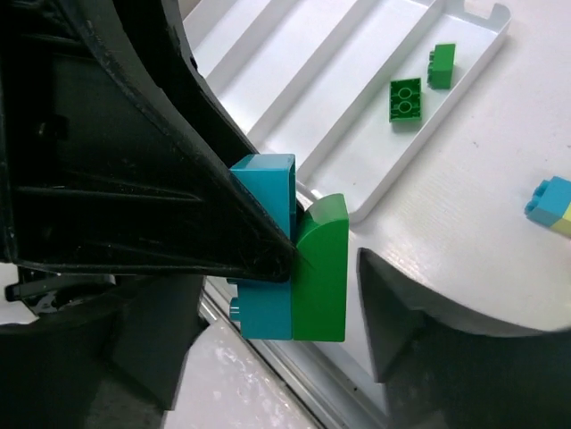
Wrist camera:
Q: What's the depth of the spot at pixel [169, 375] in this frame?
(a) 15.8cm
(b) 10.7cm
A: (b) 10.7cm
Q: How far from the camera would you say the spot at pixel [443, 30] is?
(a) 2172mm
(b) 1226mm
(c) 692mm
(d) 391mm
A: (d) 391mm
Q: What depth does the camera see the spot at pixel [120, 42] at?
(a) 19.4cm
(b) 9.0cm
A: (b) 9.0cm
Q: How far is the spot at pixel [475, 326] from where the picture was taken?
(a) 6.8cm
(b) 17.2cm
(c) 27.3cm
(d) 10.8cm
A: (a) 6.8cm
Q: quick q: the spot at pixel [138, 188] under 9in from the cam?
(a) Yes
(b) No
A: (a) Yes
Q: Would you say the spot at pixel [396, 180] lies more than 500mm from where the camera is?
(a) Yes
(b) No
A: (b) No
